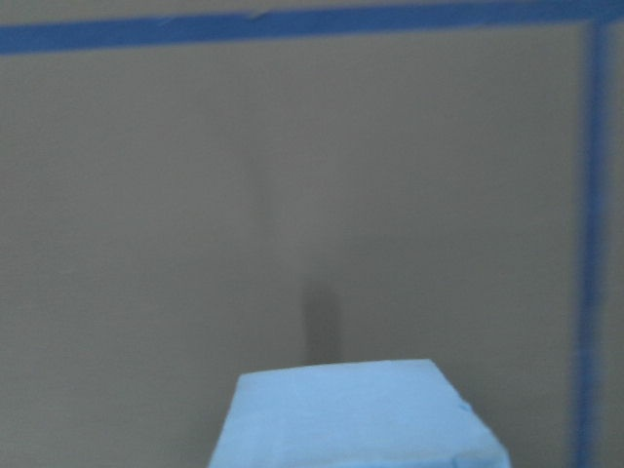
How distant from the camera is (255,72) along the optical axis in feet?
0.615

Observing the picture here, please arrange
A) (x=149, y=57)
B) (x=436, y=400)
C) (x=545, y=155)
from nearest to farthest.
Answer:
(x=436, y=400)
(x=149, y=57)
(x=545, y=155)

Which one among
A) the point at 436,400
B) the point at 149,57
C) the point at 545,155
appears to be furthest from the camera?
the point at 545,155

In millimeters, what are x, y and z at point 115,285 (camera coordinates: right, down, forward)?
(-82, 21, 189)

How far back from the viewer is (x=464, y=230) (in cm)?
20.2

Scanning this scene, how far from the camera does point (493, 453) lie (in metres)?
0.106

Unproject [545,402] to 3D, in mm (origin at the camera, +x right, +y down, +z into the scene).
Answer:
(111, 79, 214)

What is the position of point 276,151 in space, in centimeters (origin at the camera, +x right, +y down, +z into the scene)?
(-1.5, -3.6, 19.1)

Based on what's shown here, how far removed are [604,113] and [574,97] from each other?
0.017 metres

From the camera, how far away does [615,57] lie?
0.664ft

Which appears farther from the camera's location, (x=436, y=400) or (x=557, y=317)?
(x=557, y=317)

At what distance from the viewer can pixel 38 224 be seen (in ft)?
0.603

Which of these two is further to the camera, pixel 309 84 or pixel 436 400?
pixel 309 84

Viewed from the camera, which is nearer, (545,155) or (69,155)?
(69,155)

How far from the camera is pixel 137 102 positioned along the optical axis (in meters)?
0.184

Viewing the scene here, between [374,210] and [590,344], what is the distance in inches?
4.84

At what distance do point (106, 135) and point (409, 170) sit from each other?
5.01 inches

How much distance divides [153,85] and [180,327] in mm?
101

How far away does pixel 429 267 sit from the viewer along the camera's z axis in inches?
7.95

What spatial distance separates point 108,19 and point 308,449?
0.175 m

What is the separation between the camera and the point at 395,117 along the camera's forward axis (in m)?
0.195

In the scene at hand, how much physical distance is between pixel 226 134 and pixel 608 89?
0.565 ft

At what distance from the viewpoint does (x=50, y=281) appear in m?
0.186
